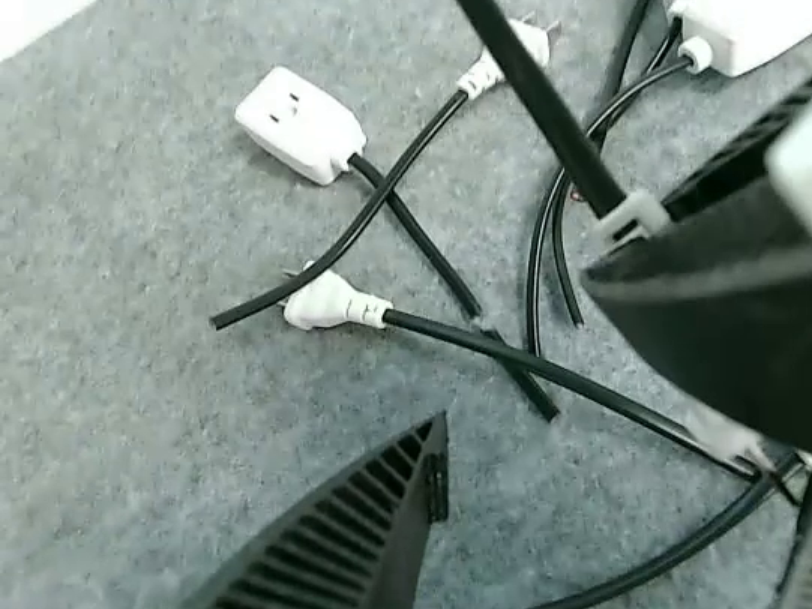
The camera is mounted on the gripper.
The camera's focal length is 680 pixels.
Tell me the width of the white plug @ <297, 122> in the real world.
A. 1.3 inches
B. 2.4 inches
A.
